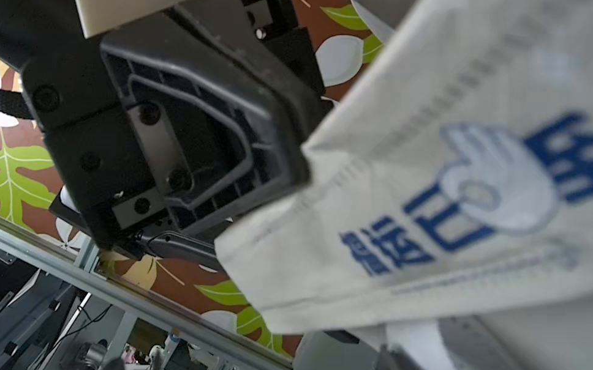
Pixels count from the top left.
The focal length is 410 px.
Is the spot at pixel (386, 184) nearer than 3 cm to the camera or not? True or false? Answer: false
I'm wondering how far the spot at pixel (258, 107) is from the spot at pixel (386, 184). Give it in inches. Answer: 1.1 in
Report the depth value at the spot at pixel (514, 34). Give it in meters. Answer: 0.044 m
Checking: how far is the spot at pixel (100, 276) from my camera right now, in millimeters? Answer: 690 mm
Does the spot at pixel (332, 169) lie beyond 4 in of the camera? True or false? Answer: false
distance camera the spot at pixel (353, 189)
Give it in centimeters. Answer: 7.2 cm
